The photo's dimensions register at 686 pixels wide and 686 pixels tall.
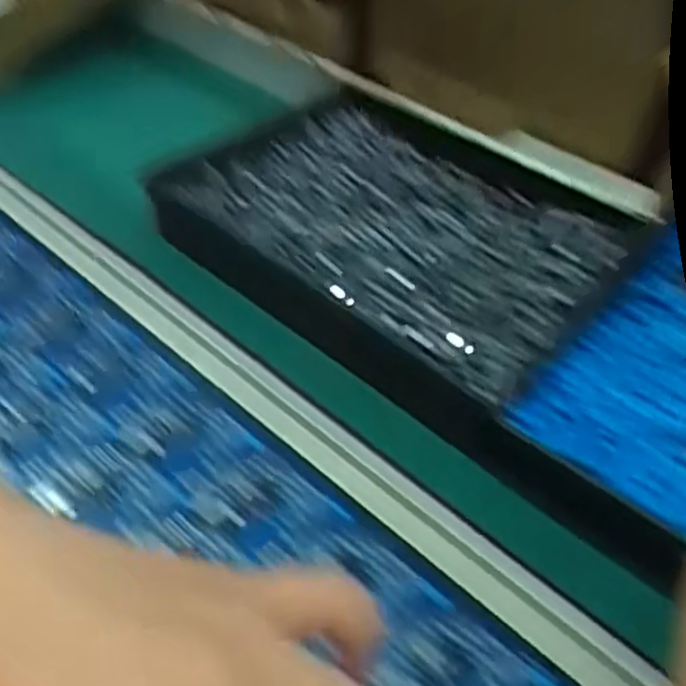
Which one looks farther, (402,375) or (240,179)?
(240,179)

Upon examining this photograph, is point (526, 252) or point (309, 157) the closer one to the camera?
point (526, 252)

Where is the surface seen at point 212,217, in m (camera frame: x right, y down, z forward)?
(-0.066, -0.063, 0.368)

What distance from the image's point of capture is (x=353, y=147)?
16.74 inches

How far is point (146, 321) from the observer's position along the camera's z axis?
1.201 ft

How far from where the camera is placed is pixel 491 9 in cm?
58.3

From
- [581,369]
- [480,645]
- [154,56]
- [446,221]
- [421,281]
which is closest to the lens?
[480,645]

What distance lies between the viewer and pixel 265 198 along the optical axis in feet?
1.274

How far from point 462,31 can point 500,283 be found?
1.121ft

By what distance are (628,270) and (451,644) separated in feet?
0.596

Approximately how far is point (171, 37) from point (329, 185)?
178 millimetres

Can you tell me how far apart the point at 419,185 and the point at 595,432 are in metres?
0.184

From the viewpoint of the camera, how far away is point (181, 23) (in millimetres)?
478

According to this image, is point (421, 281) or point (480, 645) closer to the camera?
point (480, 645)

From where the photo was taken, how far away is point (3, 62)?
492 millimetres

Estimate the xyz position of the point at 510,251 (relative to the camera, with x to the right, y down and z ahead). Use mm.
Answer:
(85, -46, 369)

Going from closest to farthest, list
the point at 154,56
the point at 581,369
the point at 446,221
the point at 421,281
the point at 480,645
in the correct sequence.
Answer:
the point at 480,645 → the point at 581,369 → the point at 421,281 → the point at 446,221 → the point at 154,56

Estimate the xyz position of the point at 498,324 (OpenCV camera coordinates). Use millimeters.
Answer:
(69, -8, 326)

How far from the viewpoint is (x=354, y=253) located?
0.367m

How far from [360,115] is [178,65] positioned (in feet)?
0.462

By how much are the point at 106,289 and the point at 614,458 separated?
261 millimetres

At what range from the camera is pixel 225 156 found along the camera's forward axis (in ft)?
1.298

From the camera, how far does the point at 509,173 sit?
41.4 cm
